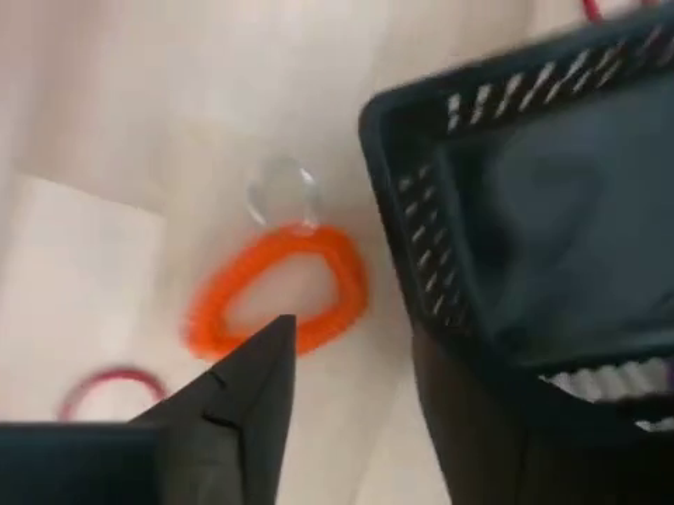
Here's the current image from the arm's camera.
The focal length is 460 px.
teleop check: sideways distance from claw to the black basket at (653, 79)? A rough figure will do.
9 cm right.
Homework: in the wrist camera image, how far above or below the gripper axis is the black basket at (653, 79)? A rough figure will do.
Moving 6 cm up aligns it.
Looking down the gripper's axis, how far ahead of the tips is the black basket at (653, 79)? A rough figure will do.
It's 5 cm.
